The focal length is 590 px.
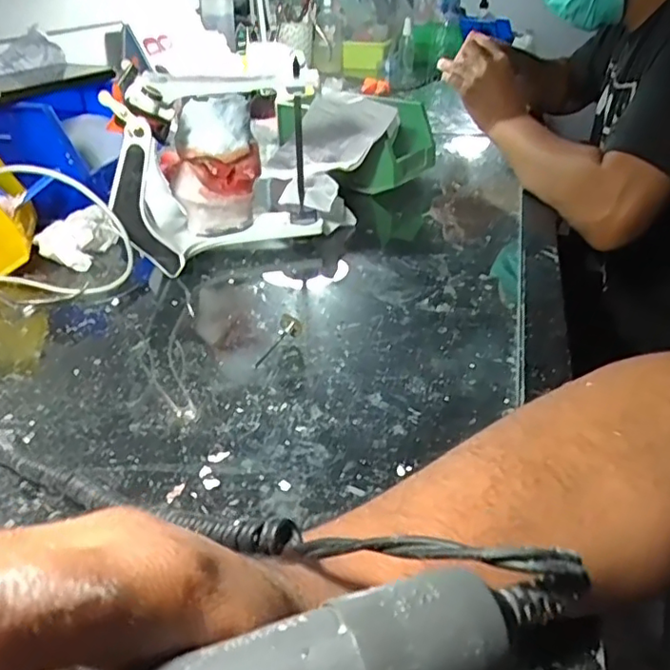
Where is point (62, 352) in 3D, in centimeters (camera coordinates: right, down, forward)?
(-19.1, 1.2, 41.5)

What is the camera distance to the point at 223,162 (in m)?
0.50

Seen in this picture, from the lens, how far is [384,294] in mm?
487

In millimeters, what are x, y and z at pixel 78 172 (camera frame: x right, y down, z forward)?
(-246, -156, 568)

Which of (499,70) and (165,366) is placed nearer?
(165,366)

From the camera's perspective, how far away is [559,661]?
0.23 m

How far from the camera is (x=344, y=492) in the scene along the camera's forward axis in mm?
307

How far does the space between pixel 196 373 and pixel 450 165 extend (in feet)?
1.77

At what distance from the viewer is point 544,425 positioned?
0.25 meters

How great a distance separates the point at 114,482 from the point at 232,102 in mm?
317

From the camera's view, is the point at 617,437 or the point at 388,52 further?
the point at 388,52

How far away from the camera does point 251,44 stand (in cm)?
139.1

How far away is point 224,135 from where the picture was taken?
0.48m

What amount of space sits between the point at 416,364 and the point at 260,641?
0.974ft

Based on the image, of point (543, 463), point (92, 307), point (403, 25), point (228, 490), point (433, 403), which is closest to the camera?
point (543, 463)

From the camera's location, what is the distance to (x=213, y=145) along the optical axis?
48.4cm

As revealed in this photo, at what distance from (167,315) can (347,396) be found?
172 mm

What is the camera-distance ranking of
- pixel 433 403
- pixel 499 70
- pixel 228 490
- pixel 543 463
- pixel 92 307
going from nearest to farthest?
1. pixel 543 463
2. pixel 228 490
3. pixel 433 403
4. pixel 92 307
5. pixel 499 70

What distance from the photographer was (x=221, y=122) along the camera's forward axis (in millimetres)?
480

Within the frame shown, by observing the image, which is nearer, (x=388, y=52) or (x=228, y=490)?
(x=228, y=490)

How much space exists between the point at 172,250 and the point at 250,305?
86 millimetres

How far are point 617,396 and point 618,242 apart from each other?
452 millimetres

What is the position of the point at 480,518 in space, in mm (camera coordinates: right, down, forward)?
(51, 65, 210)
